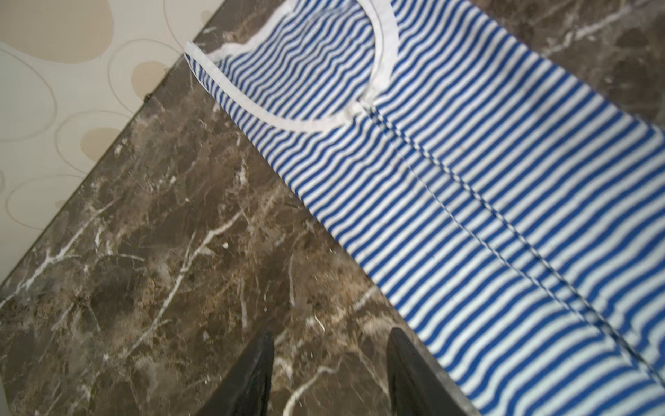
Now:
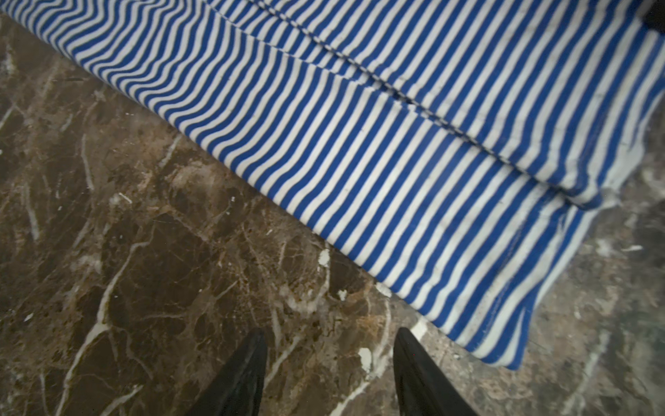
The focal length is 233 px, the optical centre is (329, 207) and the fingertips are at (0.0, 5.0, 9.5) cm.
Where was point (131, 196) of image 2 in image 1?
[324, 324]
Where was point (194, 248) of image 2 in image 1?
[374, 394]
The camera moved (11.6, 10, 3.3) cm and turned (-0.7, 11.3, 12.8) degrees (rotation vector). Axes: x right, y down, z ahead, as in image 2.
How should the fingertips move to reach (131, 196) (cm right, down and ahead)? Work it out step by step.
Same point in image 1: (324, 324)
Lens distortion: small
Corrected for the turn = (324, 324) rotated by (0.7, -11.3, -12.8) degrees = (304, 325)
Parallax in x = 304 − 131 = 173 px
Pixels from centre = 304 − 329 = -25 px
Depth = (focal length × move right − pixels from centre × move ahead) / parallax = (233 × 11.6 − (-25) × 3.3) / 173 = (2702.8 − (-82.5)) / 173 = 2785.3 / 173 = 16.1 cm
Right of the camera = (x − centre x) × depth / focal length = (131 − 329) × 16.1 / 233 = -13.7 cm
Down from the camera = (y − centre y) × depth / focal length = (196 − 207) × 16.1 / 233 = -0.8 cm
From the fingertips = (right, down, depth) − fingertips = (-13.7, -0.8, 16.1) − (0.0, 5.0, 9.5) = (-13.7, -5.8, 6.6) cm
Between the fingers? no
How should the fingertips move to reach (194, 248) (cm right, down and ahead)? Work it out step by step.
Same point in image 1: (374, 394)
Lens distortion: small
Corrected for the turn = (374, 394) rotated by (0.7, -11.3, -12.8) degrees = (366, 374)
Parallax in x = 366 − 194 = 172 px
Pixels from centre = 366 − 329 = 37 px
Depth = (focal length × move right − pixels from centre × move ahead) / parallax = (233 × 11.6 − 37 × 3.3) / 172 = (2702.8 − 122.1) / 172 = 2580.7 / 172 = 15.0 cm
Right of the camera = (x − centre x) × depth / focal length = (194 − 329) × 15.0 / 233 = -8.7 cm
Down from the camera = (y − centre y) × depth / focal length = (248 − 207) × 15.0 / 233 = 2.6 cm
From the fingertips = (right, down, depth) − fingertips = (-8.7, 2.6, 15.0) − (0.0, 5.0, 9.5) = (-8.7, -2.4, 5.5) cm
Between the fingers? no
